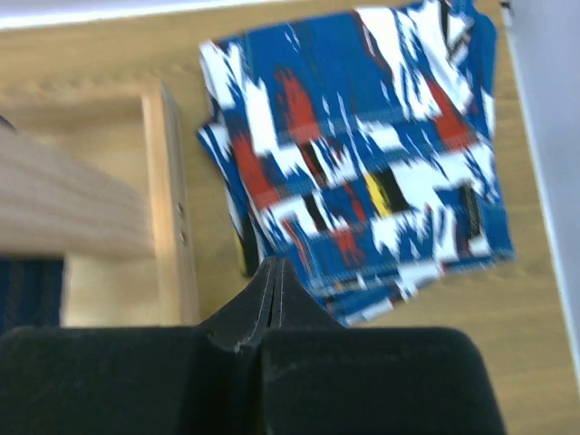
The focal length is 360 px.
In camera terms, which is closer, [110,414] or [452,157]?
[110,414]

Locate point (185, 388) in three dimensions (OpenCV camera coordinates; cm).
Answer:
(-1.0, 1.6, 3.4)

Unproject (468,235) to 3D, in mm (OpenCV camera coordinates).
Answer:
(137, 12, 274)

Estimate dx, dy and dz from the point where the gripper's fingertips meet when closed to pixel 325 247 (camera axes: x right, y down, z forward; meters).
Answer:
(0.033, 0.003, 0.136)

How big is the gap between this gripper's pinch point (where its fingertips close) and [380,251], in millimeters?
154

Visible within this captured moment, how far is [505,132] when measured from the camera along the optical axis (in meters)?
0.340

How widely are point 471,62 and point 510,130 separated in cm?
8.0

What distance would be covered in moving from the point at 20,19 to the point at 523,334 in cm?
56.1

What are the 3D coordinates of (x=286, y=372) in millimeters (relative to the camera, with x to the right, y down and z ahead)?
(-1, 14, 32)

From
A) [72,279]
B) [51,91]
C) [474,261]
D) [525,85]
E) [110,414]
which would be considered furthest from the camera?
[525,85]

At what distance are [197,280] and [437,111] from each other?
0.836 feet

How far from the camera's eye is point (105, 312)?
0.313 meters

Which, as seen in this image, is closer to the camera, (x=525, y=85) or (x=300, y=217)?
(x=300, y=217)

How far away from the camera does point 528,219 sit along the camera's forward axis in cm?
33.0

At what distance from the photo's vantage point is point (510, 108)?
13.50 inches

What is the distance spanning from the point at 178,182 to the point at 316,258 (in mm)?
134

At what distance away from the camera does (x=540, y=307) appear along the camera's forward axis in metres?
0.321

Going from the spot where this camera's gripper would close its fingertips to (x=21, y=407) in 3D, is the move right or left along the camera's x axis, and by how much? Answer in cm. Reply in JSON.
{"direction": "left", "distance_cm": 1.7}

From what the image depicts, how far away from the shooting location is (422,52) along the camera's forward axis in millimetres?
309

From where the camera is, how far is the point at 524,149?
0.338 metres

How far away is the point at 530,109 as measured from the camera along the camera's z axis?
0.360 meters

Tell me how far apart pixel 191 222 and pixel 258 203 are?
0.077 meters

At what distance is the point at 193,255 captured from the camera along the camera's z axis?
1.050 feet

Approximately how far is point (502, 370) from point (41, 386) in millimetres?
371

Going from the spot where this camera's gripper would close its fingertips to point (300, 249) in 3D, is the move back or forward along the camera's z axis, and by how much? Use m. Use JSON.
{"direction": "forward", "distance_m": 0.132}

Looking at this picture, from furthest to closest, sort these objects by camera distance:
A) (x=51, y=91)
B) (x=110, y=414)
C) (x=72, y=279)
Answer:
(x=51, y=91), (x=72, y=279), (x=110, y=414)

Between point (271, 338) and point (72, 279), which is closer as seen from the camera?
point (271, 338)
